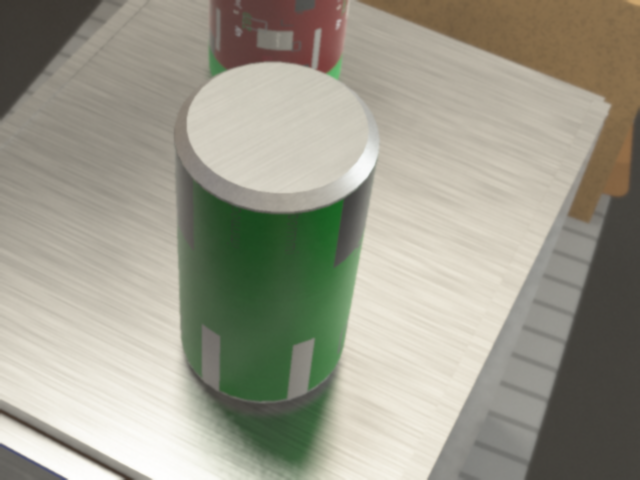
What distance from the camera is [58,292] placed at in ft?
1.473

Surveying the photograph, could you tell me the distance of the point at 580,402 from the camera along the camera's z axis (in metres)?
1.911

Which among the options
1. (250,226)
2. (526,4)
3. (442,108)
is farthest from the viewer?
(526,4)

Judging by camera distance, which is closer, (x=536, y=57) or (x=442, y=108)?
(x=442, y=108)

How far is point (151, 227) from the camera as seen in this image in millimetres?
474

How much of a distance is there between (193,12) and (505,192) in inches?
7.42

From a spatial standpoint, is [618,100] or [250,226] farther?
[618,100]

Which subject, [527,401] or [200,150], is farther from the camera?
[527,401]

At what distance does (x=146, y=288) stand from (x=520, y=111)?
8.18 inches

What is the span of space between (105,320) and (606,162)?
0.527 metres

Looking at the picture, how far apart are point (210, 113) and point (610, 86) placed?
0.523 m

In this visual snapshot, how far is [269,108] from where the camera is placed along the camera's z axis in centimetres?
35.3

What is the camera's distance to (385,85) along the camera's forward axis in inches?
21.34

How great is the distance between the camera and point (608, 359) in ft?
6.471

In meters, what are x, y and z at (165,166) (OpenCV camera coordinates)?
(-0.070, -0.033, 0.497)

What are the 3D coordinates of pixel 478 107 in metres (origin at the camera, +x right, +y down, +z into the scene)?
(0.078, -0.065, 0.538)

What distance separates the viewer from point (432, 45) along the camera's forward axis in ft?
1.849

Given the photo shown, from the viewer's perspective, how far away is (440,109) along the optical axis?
53.4cm

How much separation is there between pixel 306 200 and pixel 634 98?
0.534 m

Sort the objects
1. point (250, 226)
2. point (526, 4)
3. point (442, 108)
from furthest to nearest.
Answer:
point (526, 4)
point (442, 108)
point (250, 226)

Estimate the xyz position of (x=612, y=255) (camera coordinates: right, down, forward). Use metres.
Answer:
(0.568, 0.030, 2.126)

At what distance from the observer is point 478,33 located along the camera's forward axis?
0.817 metres

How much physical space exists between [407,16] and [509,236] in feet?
1.260
